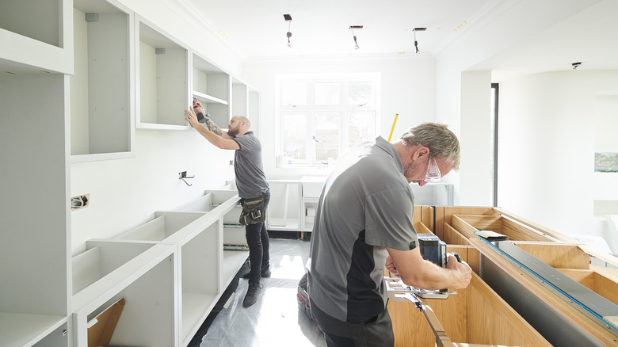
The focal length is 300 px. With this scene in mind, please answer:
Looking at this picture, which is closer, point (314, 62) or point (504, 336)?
point (504, 336)

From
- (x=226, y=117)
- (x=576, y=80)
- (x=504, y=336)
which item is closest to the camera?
(x=504, y=336)

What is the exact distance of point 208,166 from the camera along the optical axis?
3.47 m

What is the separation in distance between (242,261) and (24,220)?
7.44ft

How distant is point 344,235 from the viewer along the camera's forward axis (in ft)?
3.45

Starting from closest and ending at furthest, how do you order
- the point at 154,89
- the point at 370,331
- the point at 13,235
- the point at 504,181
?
the point at 13,235 → the point at 370,331 → the point at 154,89 → the point at 504,181

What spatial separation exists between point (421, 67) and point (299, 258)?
11.0 feet

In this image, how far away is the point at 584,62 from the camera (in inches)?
131

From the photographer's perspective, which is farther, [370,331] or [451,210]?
[451,210]

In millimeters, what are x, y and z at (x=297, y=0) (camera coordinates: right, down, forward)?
(-106, -1595, 2771)

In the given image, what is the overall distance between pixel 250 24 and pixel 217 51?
0.63 metres

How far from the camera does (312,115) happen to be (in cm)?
497

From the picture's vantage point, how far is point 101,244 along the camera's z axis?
171 cm

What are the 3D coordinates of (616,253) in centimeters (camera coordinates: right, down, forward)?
(384, 99, 375)

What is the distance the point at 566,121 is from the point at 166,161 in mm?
4546

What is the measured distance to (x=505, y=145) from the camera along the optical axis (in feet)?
14.1

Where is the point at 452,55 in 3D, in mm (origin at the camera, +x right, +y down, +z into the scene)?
(1866, -1535, 3926)

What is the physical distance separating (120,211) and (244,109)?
214cm

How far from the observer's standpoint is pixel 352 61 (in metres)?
4.62

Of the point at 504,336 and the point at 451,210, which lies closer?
the point at 504,336

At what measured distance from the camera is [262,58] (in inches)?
185

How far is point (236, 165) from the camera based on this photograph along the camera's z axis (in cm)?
276

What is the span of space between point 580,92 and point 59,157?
500 centimetres
